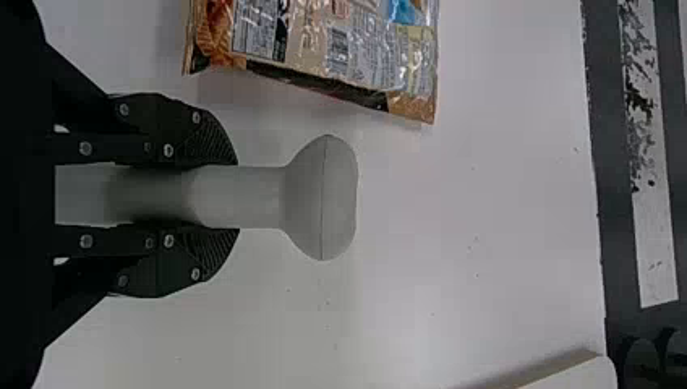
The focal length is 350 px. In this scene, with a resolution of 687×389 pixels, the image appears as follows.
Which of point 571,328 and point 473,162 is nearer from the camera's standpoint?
point 473,162

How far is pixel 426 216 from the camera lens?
33.1 cm

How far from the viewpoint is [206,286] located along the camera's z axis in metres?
0.243

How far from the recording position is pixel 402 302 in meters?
0.311

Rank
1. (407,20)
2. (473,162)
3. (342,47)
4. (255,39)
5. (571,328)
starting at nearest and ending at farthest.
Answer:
(255,39) < (342,47) < (407,20) < (473,162) < (571,328)

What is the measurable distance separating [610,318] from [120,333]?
2.140 m

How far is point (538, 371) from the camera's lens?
37.4 centimetres

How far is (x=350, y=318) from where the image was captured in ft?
0.947

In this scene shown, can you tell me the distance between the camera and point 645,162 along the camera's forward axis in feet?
6.493

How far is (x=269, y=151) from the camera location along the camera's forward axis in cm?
26.9

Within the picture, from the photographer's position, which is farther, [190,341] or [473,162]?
[473,162]

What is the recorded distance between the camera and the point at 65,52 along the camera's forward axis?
0.216m

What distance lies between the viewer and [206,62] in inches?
8.92

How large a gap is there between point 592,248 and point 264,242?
415mm

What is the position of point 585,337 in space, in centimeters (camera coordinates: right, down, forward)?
(28.7, 17.6, 42.3)

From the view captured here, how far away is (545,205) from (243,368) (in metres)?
0.360

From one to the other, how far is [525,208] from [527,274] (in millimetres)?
73

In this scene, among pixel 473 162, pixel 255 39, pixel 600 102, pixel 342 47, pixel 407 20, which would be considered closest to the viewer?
pixel 255 39

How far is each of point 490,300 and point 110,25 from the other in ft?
1.291

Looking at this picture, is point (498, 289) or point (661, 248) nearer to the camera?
point (498, 289)

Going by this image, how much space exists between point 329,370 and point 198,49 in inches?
9.90

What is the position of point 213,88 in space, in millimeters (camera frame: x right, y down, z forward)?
(-98, -76, 254)

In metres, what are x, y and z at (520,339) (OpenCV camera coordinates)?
(0.184, 0.157, 0.373)
